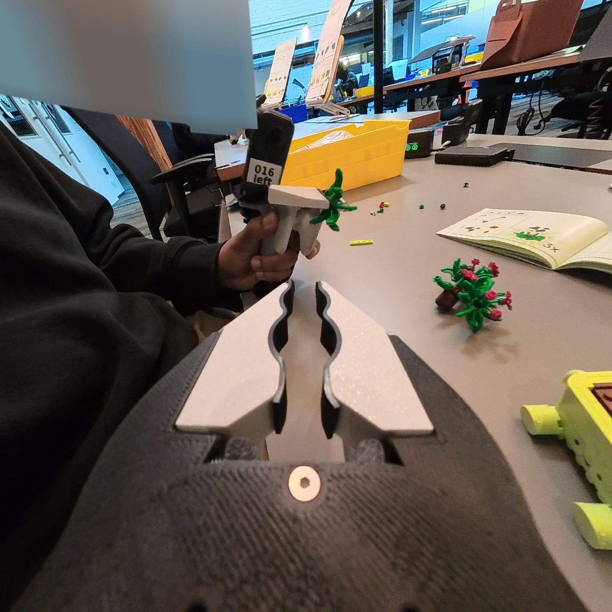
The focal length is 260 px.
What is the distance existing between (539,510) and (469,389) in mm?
68

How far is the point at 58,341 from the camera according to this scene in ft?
0.55

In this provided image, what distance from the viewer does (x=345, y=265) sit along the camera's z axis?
339 millimetres

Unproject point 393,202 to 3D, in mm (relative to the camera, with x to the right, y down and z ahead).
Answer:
(161, -192, 475)

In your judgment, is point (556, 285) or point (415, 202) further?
point (415, 202)

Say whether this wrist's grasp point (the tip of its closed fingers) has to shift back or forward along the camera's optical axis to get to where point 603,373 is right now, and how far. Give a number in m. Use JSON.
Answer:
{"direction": "back", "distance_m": 0.023}

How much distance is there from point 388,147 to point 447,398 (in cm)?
60.8

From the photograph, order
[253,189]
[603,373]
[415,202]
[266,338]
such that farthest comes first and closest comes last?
[415,202]
[253,189]
[603,373]
[266,338]

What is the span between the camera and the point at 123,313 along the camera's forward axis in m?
0.26

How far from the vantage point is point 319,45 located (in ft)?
4.14

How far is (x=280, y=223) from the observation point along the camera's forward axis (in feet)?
0.78

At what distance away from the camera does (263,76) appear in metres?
4.93

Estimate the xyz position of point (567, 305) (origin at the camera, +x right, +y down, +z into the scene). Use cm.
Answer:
(22.4, -0.1, 22.0)

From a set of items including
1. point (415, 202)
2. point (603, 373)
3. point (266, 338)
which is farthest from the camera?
point (415, 202)

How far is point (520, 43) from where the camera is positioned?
5.200 feet

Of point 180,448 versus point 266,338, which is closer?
point 180,448

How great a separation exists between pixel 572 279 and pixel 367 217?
10.97 inches

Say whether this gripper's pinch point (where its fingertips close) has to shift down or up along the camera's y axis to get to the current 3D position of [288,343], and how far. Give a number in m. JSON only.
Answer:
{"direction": "down", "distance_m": 0.051}

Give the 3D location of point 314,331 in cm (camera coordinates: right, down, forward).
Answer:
(0.8, 2.6, 25.6)

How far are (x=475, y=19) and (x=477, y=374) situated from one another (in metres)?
7.21

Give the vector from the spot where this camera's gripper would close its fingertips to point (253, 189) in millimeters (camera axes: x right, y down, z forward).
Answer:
(-48, -93, 83)

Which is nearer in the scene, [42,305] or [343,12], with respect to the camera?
[42,305]

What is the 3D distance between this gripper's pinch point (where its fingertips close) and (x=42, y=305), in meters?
0.20

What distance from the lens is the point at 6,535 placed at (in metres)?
0.13

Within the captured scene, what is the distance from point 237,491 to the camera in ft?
0.16

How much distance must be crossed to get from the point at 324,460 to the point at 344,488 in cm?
13.2

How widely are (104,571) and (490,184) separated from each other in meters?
0.60
